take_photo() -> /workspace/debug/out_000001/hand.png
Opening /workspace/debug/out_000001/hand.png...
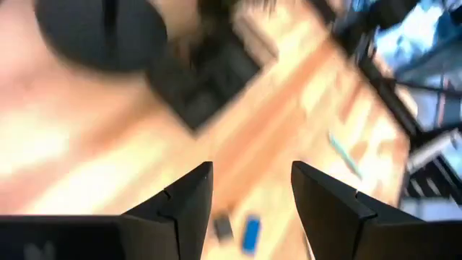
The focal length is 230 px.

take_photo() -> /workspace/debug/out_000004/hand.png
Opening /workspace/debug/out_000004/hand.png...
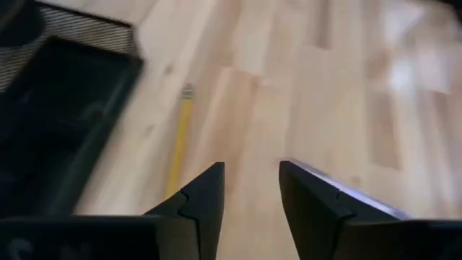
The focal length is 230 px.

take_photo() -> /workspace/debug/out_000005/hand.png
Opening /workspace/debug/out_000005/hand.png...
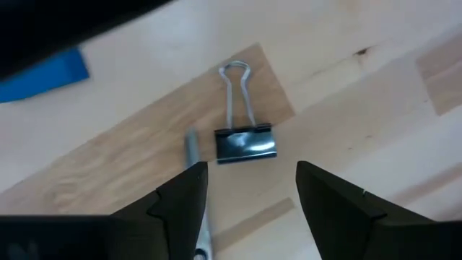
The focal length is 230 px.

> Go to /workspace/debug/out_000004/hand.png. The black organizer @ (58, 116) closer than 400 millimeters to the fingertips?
yep
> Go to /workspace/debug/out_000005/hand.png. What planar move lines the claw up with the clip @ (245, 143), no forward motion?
Translate 3 millimeters left and 3 millimeters up.
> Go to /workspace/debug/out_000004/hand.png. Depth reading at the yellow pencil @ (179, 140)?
It's roughly 227 millimeters from the lens.
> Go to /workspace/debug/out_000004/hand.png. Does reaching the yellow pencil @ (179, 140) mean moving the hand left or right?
I'd say left.
